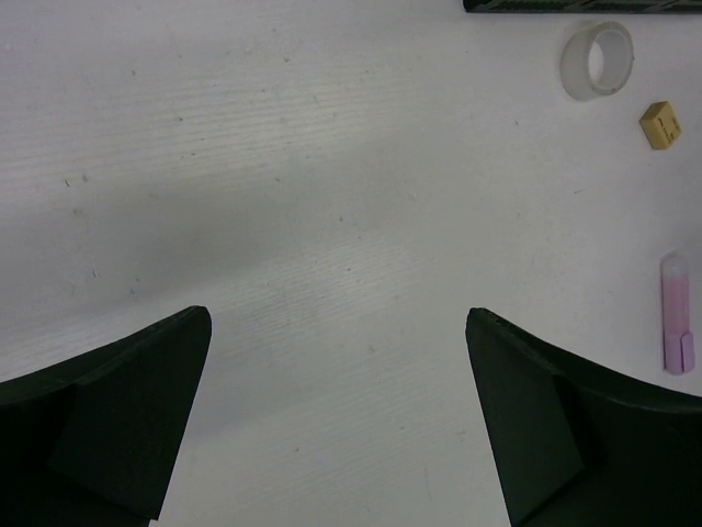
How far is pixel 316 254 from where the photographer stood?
0.252 meters

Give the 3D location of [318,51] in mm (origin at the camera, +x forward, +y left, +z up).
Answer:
(232, 19, 119)

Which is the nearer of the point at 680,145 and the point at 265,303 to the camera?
the point at 265,303

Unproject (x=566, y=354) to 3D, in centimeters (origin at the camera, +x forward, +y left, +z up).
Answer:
(9.9, -5.0, -2.0)

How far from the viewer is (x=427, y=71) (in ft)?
0.853

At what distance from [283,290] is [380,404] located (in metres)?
0.106

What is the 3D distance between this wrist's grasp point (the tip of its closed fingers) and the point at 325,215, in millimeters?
112

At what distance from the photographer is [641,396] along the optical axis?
72 mm

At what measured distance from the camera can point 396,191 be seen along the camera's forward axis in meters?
0.266

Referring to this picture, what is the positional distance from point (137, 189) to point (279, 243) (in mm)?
76

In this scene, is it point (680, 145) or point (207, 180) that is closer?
point (207, 180)

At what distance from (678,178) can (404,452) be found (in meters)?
0.335

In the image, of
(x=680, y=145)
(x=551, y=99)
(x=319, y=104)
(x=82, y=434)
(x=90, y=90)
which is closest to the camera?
(x=82, y=434)

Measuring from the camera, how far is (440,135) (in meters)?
0.271

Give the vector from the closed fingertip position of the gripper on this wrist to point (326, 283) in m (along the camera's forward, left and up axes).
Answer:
(0.108, 0.011, 0.008)

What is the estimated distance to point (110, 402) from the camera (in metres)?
0.090

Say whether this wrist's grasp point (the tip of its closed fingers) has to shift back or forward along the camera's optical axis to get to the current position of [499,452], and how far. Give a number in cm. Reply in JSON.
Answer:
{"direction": "back", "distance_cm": 3.2}

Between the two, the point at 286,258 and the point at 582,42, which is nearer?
the point at 286,258

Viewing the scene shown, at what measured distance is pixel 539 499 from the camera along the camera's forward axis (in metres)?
0.092

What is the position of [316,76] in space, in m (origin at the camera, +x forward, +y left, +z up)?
(0.234, 0.021, 0.106)

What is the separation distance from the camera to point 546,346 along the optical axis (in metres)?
0.105

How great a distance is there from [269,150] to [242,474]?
191 millimetres

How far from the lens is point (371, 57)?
244 mm

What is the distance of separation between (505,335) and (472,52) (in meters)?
0.223

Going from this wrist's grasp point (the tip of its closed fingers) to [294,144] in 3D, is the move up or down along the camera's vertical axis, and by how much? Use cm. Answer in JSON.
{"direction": "up", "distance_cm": 8.5}

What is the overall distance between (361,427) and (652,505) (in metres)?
0.238

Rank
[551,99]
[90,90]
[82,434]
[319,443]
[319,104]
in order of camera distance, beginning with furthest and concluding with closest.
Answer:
[551,99]
[319,443]
[319,104]
[90,90]
[82,434]
